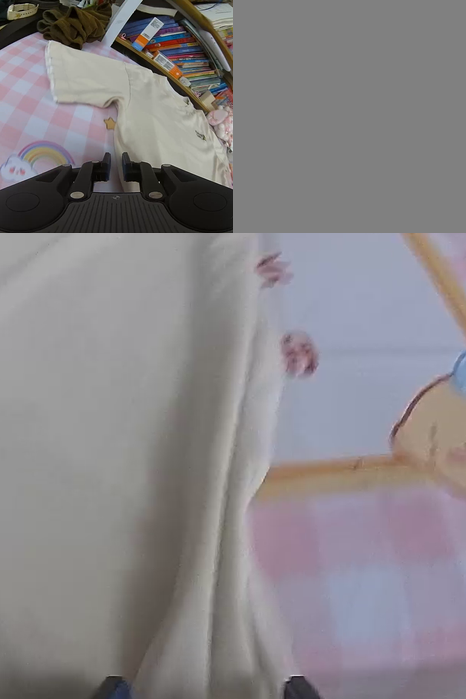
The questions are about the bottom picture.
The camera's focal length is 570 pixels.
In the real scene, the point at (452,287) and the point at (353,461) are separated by 13.9 centimetres, point to point.
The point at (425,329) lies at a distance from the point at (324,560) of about 13.7 centimetres.
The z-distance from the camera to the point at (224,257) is 28.9 centimetres.
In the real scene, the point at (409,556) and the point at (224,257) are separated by 18.1 centimetres, point to point.
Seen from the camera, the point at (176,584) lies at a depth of 18.0 centimetres.
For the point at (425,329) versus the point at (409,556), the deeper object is the point at (425,329).
